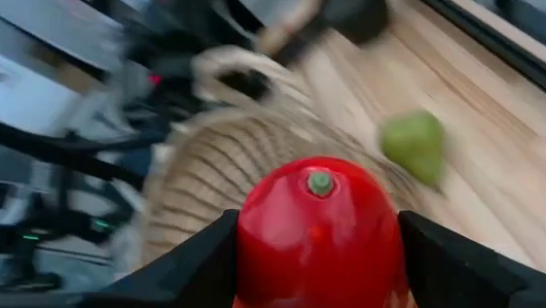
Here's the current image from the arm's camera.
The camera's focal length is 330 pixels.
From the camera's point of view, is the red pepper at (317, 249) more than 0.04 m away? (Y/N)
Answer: Y
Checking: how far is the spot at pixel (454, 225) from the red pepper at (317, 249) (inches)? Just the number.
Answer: 14.5
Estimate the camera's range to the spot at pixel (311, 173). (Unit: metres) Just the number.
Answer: 0.090
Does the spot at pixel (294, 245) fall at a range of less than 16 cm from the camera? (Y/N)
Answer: Y
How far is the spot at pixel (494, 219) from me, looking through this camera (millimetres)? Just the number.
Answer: 354
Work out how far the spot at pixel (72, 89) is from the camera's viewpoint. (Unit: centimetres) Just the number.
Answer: 459.7
